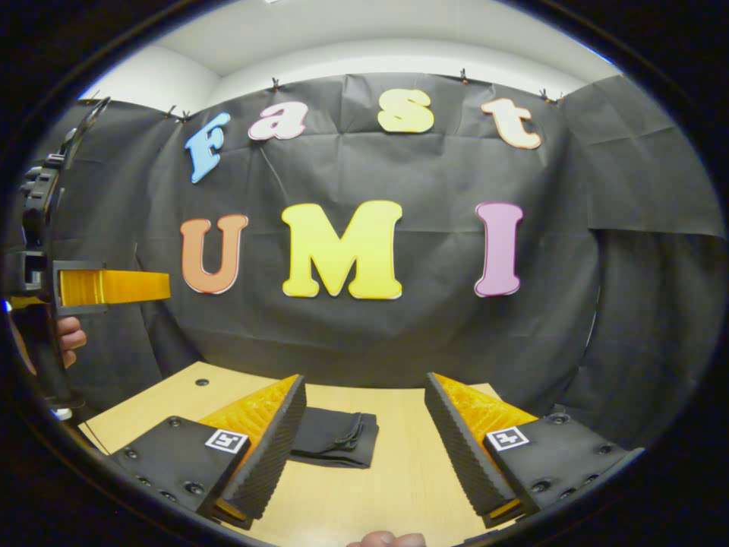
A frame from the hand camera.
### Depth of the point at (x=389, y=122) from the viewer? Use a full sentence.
From the look of it, the point at (x=389, y=122) is 0.679 m from the camera.

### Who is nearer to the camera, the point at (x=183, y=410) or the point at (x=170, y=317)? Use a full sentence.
The nearer to the camera, of the point at (x=183, y=410) and the point at (x=170, y=317), is the point at (x=183, y=410).

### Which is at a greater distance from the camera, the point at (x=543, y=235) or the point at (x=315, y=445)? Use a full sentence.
Checking the point at (x=543, y=235) against the point at (x=315, y=445), the farther from the camera turns out to be the point at (x=543, y=235).

